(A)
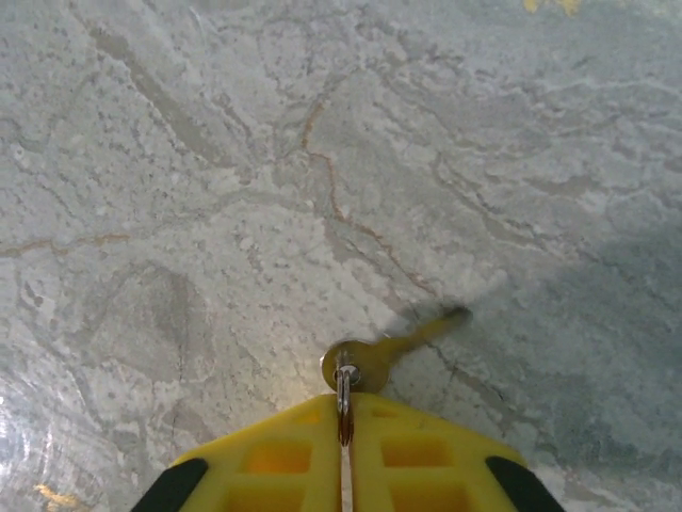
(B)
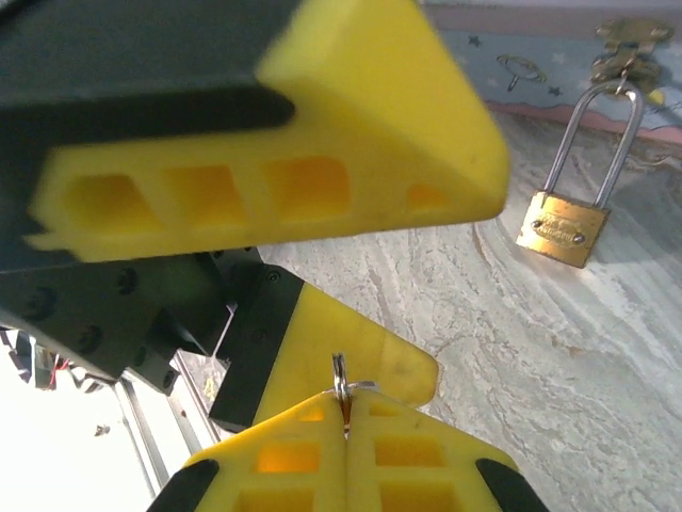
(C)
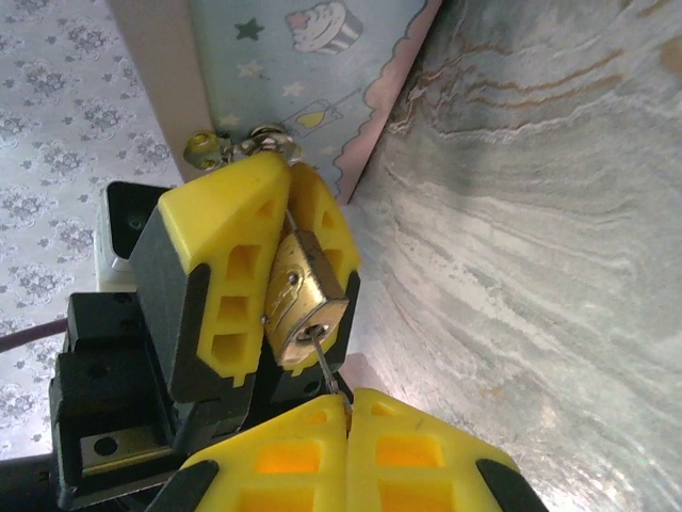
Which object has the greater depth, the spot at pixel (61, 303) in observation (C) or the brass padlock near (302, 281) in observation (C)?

The spot at pixel (61, 303) in observation (C)

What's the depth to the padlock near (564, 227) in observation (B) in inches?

Approximately 6.8 inches

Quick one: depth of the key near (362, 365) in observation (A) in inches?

Approximately 3.6 inches

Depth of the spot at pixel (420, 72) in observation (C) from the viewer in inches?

Approximately 4.8 inches

